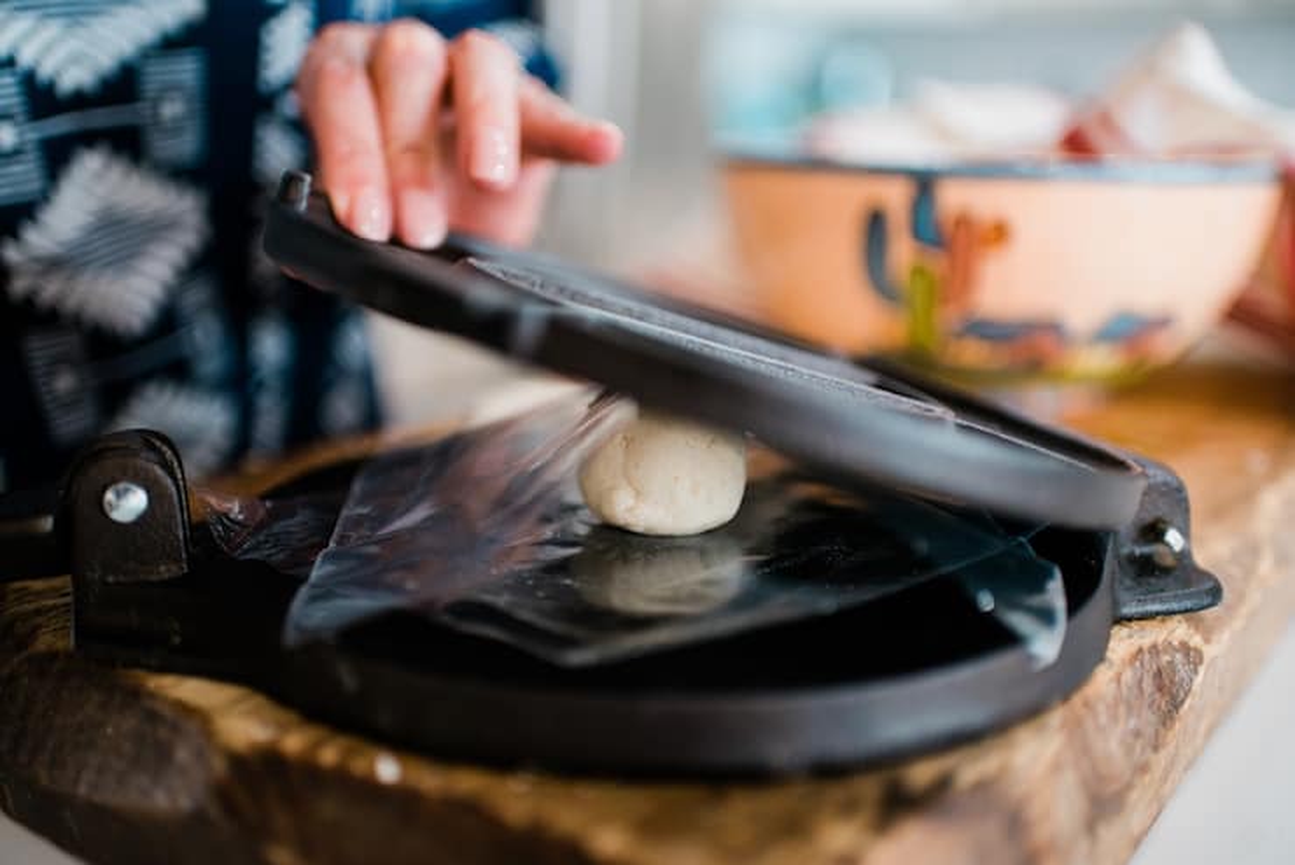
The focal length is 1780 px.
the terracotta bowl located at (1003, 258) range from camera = 68 centimetres
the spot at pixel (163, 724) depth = 41 centimetres
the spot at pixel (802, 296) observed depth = 75 centimetres
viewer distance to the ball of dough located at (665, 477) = 46 centimetres
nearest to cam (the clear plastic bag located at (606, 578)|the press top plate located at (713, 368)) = The press top plate
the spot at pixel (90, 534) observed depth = 42 centimetres
